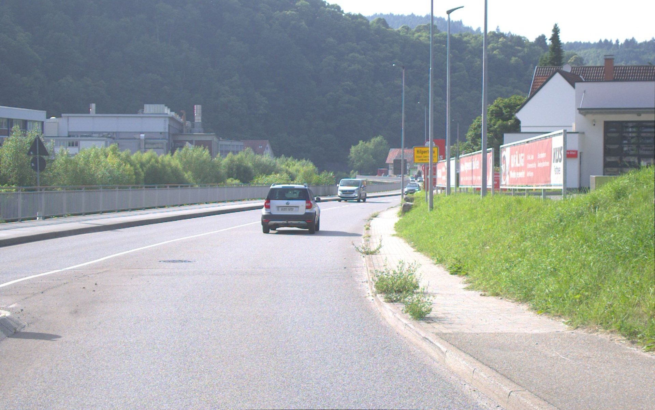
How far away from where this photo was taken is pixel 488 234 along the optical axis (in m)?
21.7

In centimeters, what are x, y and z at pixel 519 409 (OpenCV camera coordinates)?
(129, 137, 776)

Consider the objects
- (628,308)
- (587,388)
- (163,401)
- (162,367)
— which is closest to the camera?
(587,388)

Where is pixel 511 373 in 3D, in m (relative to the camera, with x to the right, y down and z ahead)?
(1.41, 1.30, 8.87)

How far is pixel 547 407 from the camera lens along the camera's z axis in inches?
292

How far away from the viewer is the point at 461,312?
1334 centimetres

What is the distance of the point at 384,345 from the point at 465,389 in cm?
272

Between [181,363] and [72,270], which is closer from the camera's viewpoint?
[181,363]

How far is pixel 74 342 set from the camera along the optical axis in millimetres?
11889

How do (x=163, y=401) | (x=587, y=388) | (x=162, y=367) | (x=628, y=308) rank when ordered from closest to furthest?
(x=587, y=388) → (x=163, y=401) → (x=162, y=367) → (x=628, y=308)

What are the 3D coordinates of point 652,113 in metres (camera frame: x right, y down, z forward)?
(18.18, -4.79, 64.97)

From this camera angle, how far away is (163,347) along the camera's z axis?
11545 millimetres

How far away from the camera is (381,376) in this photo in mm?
9677

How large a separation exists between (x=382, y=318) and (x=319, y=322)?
0.77 metres

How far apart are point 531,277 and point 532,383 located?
6697 mm

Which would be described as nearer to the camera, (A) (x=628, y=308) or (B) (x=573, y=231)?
(A) (x=628, y=308)

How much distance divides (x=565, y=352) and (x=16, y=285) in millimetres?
11539

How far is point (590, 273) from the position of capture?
13.3 m

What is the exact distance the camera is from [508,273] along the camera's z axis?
16.3 meters

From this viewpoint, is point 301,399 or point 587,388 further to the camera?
point 301,399

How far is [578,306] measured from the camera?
1228 centimetres

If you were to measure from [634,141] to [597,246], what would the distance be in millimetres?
65591

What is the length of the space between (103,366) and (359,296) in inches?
271
